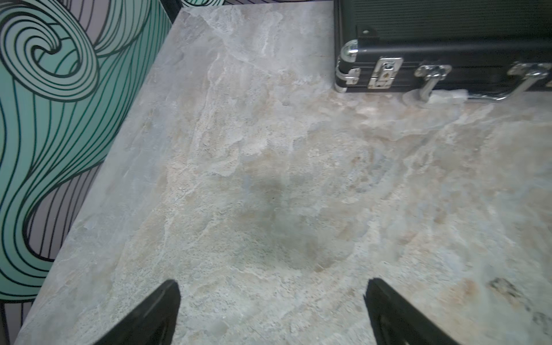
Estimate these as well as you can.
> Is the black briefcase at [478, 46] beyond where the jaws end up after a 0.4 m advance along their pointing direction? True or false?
false
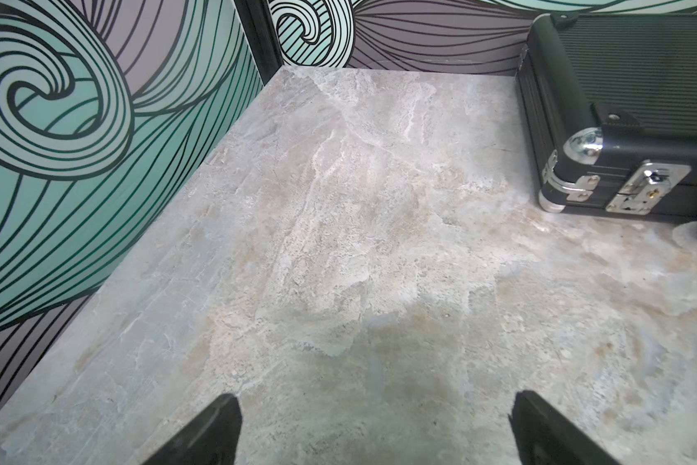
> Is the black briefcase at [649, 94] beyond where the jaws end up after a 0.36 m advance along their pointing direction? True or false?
false
